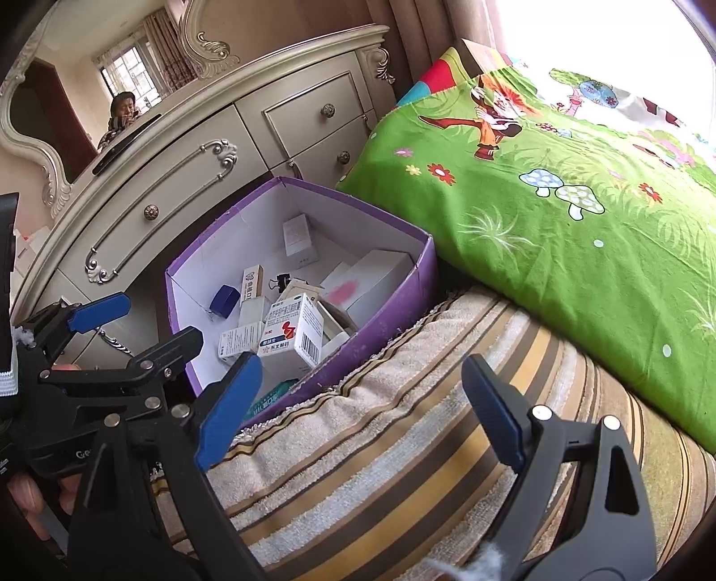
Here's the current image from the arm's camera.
(1) How much farther from the viewer is point (348,284) than the striped cushion seen at (402,428)? Measure in inches. Tell me briefly.
Solution: Just about 7.1 inches.
(2) Estimate how far from the lens point (347,313) is. Measure in inches. Tell me briefly.
Solution: Maybe 9.8 inches.
(3) What distance is point (442,136) from the camera at? Measure in inches. Tell me briefly.
Solution: About 12.0 inches.
(4) Find the distance between point (377,257) and the camera. Measure in inches. Tell me briefly.
Solution: Somewhere near 11.7 inches.
